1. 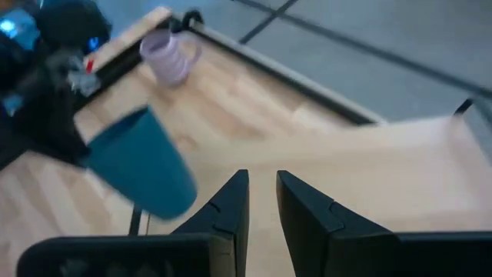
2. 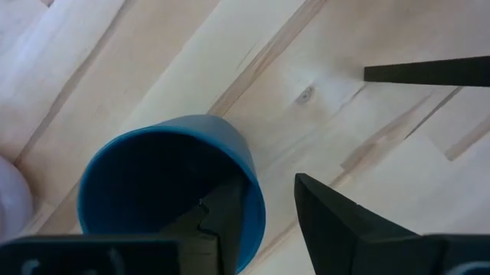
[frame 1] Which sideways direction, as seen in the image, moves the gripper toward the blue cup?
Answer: left
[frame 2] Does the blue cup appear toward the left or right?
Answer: left
